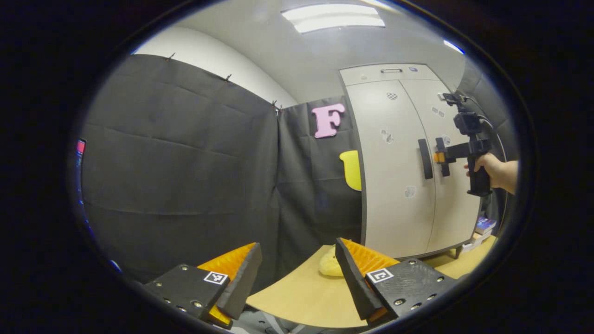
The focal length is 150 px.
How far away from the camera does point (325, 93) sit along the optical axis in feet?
8.183

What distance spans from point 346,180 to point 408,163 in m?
0.616

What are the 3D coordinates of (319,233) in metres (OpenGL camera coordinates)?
(0.187, -0.556, -1.042)

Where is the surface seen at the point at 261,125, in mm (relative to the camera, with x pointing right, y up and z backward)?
(-275, 399, -1124)

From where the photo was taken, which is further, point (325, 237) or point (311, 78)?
point (311, 78)

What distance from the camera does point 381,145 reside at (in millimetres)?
455

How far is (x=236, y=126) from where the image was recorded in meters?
0.909

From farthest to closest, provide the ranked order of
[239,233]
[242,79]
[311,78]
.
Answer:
[311,78], [242,79], [239,233]

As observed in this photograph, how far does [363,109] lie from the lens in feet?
1.631

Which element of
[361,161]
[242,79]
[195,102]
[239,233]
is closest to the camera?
[361,161]

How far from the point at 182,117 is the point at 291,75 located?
210.0cm

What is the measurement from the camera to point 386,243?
1.301ft

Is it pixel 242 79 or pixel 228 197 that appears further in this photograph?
pixel 242 79

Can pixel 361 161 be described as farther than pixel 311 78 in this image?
No

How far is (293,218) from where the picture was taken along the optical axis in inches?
43.71

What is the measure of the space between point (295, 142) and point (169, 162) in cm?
93.4

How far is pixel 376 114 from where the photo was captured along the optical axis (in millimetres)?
469

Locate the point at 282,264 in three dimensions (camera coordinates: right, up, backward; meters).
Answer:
(-0.115, -0.961, -1.078)

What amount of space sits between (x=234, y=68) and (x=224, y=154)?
1.370 metres

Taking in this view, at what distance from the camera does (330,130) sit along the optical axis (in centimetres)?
110.0

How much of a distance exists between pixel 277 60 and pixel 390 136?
2.161 meters

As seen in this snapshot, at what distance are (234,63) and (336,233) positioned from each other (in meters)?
2.301

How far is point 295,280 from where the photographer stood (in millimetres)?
528
